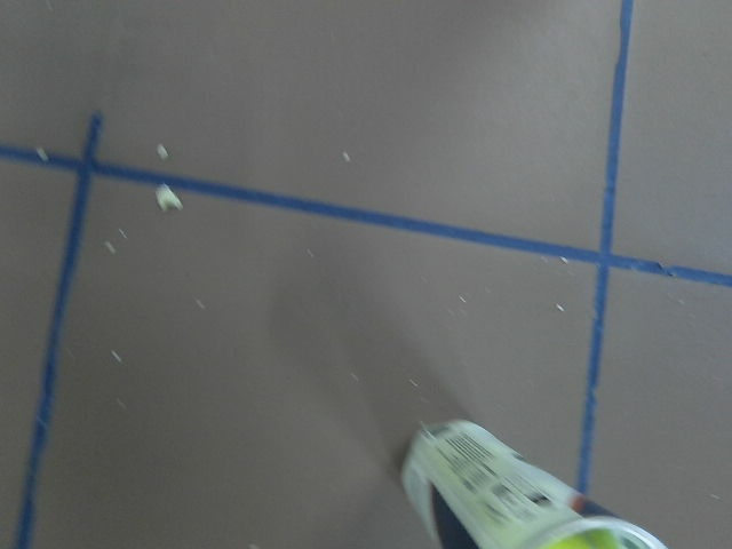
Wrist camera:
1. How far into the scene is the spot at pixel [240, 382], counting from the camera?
~39.1 cm
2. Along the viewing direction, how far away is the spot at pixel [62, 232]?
~38.6 cm
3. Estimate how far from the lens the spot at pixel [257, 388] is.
~39.1 cm
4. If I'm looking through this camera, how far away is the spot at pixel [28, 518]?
~37.0 cm
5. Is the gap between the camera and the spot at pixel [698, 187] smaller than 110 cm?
yes
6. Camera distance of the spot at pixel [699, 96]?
~44.3 cm
